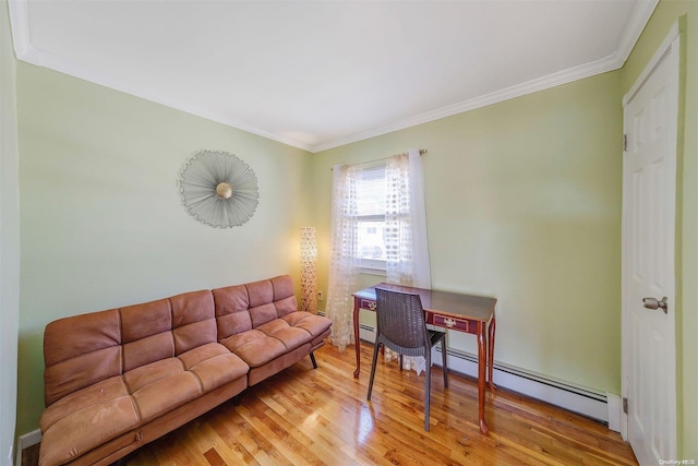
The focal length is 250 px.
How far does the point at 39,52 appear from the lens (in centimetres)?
156

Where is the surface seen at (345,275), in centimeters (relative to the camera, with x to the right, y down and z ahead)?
(-5, 52, 300)

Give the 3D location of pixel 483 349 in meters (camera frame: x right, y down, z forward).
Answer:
(0.89, 0.77, 1.62)

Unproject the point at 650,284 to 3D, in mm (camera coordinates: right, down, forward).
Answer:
(1537, 261, 1254)

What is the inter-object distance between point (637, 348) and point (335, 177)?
284 centimetres

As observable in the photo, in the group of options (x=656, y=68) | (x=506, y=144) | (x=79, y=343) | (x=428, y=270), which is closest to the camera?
(x=656, y=68)

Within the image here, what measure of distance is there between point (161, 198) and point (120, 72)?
933mm

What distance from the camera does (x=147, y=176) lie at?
2.04 metres

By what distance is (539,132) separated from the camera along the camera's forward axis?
1926 mm

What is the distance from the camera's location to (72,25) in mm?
1390

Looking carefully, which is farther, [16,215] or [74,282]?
[74,282]

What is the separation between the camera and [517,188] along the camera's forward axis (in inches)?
79.0

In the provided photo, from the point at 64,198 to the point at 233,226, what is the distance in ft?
3.89

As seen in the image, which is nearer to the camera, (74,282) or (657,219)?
(657,219)

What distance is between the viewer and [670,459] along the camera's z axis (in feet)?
3.43

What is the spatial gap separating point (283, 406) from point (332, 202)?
85.3 inches

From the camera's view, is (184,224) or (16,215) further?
(184,224)

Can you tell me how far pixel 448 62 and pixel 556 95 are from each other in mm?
907

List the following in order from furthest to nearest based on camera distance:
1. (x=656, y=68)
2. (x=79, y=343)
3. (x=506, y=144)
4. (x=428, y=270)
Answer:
(x=428, y=270) > (x=506, y=144) > (x=79, y=343) > (x=656, y=68)

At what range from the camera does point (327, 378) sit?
227cm

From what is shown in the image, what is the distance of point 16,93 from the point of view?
1.52 meters

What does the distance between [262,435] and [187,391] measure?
0.57 metres

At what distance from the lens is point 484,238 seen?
7.06ft
